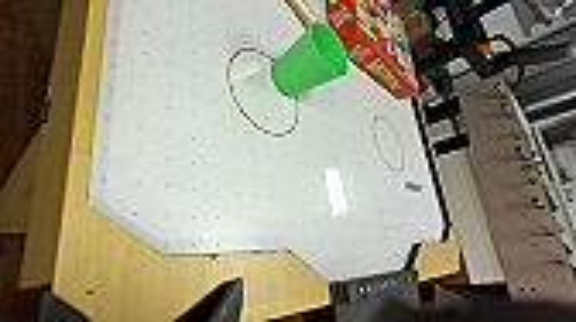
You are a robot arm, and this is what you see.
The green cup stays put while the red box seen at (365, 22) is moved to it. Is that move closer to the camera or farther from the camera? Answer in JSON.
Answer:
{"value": "closer"}
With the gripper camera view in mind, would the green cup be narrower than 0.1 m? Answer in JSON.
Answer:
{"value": true}
